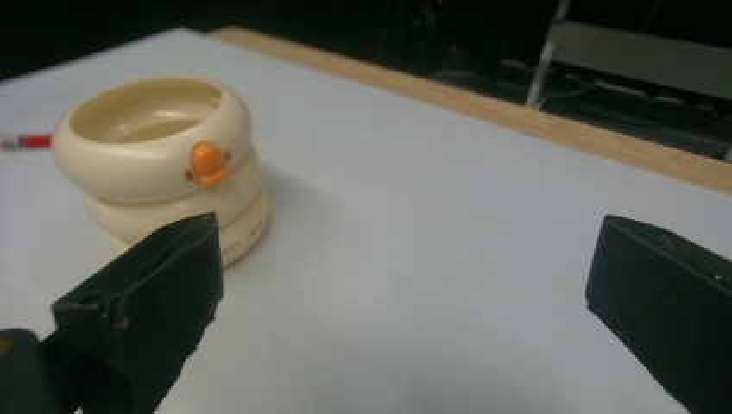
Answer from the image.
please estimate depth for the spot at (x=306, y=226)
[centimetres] 27.6 cm or so.
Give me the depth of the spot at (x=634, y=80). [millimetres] Roughly 1420 mm from the viewpoint.
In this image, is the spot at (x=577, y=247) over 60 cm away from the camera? no
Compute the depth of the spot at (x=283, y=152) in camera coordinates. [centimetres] About 34.6 cm.
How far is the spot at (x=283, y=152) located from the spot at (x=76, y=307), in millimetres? About 301 mm apart.
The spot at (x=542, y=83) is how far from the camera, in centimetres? 156.2 cm, roughly.
